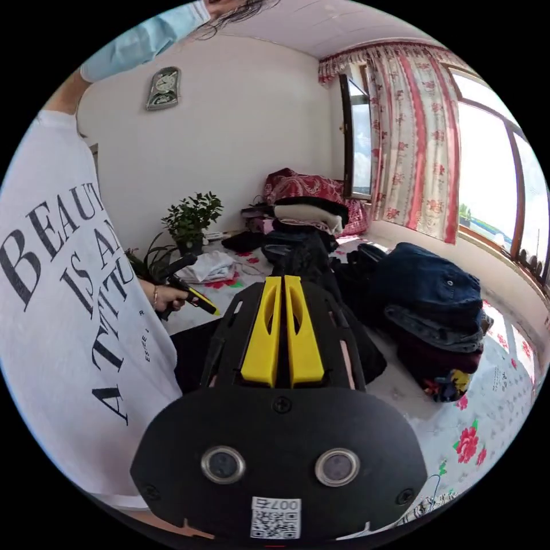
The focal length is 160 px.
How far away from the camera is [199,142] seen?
3.621 feet

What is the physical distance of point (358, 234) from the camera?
1.809 m

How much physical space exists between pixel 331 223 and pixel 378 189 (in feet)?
4.780

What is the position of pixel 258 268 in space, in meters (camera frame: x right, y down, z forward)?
(-0.110, -0.071, 1.040)

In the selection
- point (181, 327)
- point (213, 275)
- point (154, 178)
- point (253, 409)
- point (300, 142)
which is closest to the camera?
point (253, 409)

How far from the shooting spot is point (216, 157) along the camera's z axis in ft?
4.103

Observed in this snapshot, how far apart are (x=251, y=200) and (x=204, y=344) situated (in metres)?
1.570

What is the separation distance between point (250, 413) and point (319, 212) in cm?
88.2

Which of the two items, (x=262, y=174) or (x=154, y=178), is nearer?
(x=154, y=178)

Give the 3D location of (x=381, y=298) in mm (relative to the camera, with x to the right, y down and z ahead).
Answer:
(358, 64, 473)

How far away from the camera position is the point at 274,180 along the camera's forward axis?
1535 mm

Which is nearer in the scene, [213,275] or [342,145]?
[213,275]

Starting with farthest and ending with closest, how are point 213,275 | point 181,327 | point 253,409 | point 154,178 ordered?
point 154,178 → point 213,275 → point 181,327 → point 253,409

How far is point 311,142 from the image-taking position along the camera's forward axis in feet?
5.219

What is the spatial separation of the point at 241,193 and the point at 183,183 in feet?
1.989

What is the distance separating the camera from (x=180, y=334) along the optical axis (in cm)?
54.0

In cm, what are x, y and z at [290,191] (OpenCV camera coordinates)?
(13.5, -81.2, 135.1)

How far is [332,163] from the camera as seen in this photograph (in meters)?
1.856

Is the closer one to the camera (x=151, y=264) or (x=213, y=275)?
(x=213, y=275)

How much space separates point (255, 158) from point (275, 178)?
0.321 meters

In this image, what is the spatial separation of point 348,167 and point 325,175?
2.133 feet

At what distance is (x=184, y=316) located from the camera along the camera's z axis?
0.638 metres

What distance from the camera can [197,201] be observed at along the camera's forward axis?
1.075 m
